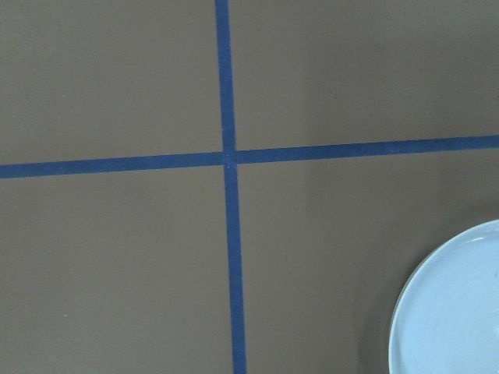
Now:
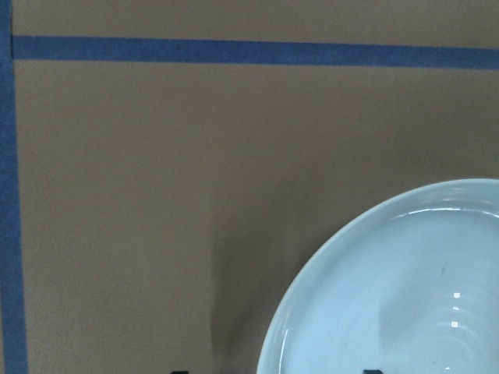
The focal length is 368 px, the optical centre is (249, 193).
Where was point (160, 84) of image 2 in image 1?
[318, 171]
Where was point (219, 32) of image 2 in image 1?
[350, 139]
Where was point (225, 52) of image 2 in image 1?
[354, 150]
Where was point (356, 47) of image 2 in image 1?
[431, 140]
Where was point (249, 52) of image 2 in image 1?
[368, 149]
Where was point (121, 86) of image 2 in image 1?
[296, 174]
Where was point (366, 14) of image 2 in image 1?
[436, 121]
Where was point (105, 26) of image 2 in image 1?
[286, 141]
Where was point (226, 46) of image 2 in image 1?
[354, 147]
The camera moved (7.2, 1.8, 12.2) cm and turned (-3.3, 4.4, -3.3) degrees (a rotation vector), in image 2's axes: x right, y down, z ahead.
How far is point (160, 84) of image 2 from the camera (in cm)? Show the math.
In image 1: (318, 171)
Lens distortion: small
With the camera's turn undone = (318, 171) rotated by (3.3, -4.4, 3.3) degrees = (291, 153)
Parallax in x = 291 − 160 = 131 px
Pixels from centre = 291 − 249 = 42 px
Depth = (focal length × move right − pixels from centre × move ahead) / parallax = (368 × 7.2 − 42 × 12.2) / 131 = (2649.6 − 512.4) / 131 = 2137.2 / 131 = 16.3 cm
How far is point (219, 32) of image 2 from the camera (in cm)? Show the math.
In image 1: (350, 139)
Lens distortion: small
With the camera's turn undone = (350, 139) rotated by (3.3, -4.4, 3.3) degrees = (325, 123)
Parallax in x = 325 − 219 = 106 px
Pixels from centre = 325 − 249 = 76 px
Depth = (focal length × move right − pixels from centre × move ahead) / parallax = (368 × 7.2 − 76 × 12.2) / 106 = (2649.6 − 927.2) / 106 = 1722.4 / 106 = 16.2 cm
